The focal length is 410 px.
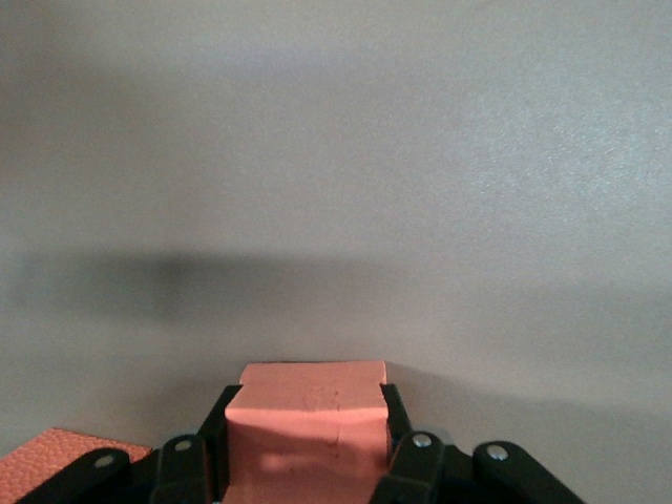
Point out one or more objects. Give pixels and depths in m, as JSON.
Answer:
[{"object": "salmon-orange foam cube", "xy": [307, 421], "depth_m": 0.126}]

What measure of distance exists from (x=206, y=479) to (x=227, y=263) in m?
0.110

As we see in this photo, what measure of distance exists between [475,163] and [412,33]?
2.41 inches

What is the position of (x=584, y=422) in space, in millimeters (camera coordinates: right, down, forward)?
(106, 73, 174)

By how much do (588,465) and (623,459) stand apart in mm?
14

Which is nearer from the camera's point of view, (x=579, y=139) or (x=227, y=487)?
(x=227, y=487)

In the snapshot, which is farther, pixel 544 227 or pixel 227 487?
pixel 544 227

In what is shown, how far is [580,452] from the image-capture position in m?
0.175

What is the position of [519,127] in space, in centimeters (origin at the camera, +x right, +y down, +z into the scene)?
(7.5, -5.2, 16.8)

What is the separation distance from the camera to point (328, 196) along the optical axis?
0.182 m

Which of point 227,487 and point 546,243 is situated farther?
point 546,243

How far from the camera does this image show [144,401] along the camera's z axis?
205mm

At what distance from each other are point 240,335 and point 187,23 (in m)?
0.147

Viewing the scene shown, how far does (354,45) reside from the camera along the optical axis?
0.175 meters

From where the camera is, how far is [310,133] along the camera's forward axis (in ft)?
0.594

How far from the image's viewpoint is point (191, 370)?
19.9cm

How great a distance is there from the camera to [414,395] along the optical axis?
7.23 inches

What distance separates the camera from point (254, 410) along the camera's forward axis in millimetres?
129
